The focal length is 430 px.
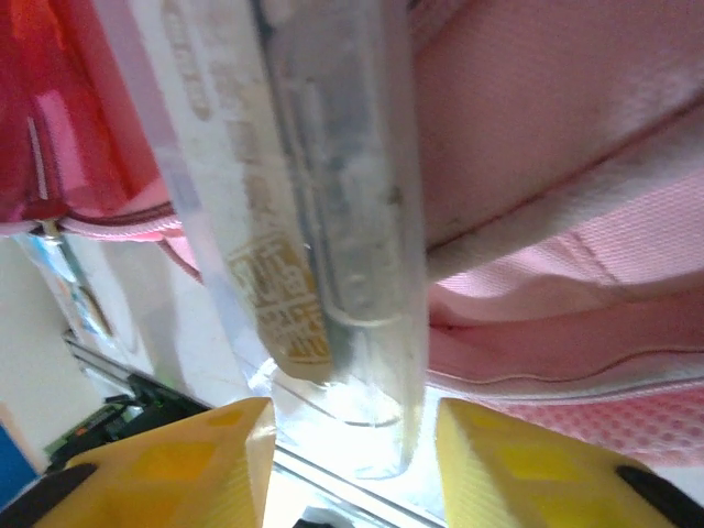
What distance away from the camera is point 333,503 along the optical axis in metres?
0.387

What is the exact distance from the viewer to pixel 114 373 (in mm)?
622

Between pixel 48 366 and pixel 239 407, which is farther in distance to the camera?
pixel 48 366

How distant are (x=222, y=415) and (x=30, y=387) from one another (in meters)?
0.779

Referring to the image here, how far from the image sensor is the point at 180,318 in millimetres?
401

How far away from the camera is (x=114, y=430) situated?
0.495 m

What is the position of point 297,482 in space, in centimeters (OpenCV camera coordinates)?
(-5.1, 21.1, 41.4)

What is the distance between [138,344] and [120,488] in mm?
504

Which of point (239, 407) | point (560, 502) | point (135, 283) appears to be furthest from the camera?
point (135, 283)

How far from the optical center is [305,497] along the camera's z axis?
0.421 metres

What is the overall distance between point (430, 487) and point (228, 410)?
25.2 cm

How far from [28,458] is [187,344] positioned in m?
0.488

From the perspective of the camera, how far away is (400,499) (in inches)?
12.53

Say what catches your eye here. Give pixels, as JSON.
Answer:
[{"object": "clear packet", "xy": [319, 220]}]

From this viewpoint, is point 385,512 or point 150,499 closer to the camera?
point 150,499

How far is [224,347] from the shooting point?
37.5 cm

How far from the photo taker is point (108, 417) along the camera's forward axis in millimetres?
518

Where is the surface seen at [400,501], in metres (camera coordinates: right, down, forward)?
(0.038, 0.176, 0.319)
